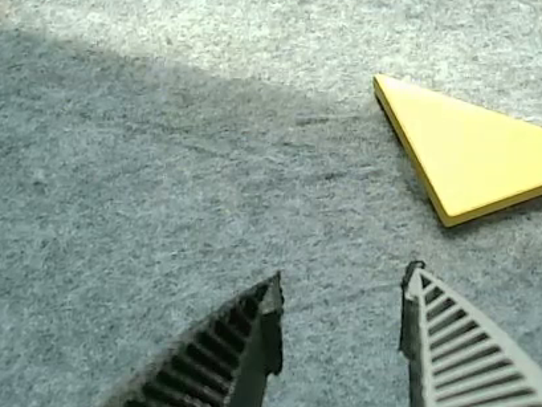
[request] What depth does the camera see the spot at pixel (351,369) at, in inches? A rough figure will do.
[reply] about 7 in
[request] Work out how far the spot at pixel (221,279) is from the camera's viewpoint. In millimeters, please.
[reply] about 207 mm
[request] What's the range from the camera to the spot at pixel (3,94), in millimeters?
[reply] about 259 mm
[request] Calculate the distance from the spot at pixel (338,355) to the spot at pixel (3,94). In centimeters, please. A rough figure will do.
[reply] about 18 cm
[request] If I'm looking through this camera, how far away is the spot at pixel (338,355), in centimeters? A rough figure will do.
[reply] about 19 cm
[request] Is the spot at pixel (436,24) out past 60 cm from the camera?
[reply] no
